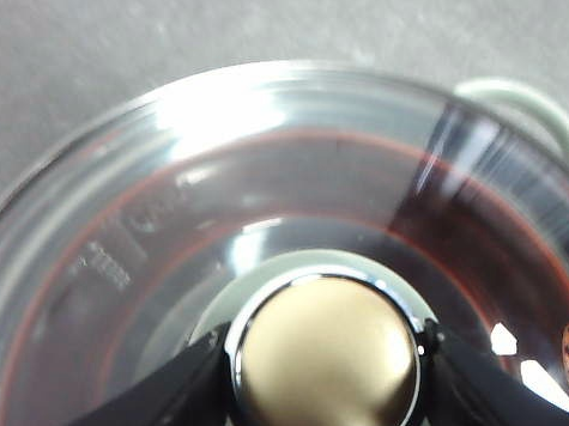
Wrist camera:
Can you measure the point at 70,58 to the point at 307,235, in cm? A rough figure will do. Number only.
25
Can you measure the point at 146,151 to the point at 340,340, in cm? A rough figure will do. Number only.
14
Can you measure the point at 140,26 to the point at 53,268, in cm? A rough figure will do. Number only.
25
